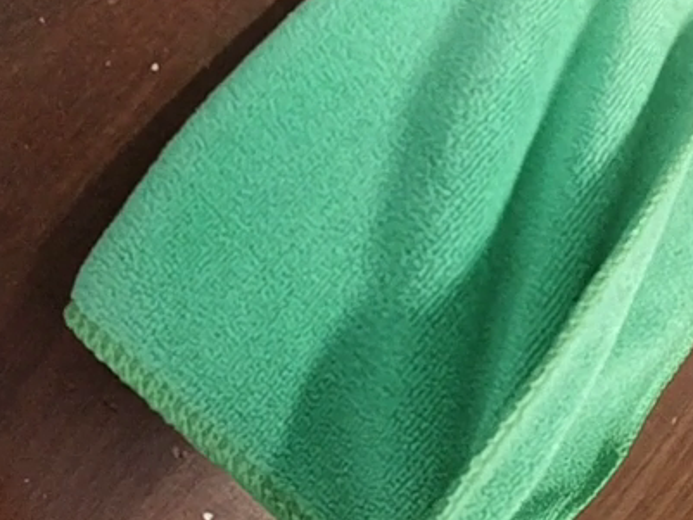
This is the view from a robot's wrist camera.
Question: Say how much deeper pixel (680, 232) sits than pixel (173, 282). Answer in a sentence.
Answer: Pixel (680, 232) is farther by 38 mm.

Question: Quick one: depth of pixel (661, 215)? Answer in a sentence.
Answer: The depth is 154 mm.

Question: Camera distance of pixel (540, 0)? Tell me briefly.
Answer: Close to 136 mm.

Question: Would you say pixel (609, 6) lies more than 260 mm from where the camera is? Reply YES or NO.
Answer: NO

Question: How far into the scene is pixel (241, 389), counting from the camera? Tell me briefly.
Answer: 129 mm from the camera.

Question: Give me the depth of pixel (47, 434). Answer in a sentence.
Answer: I'd estimate 135 mm.

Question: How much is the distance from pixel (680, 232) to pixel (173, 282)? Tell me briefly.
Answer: 150 mm

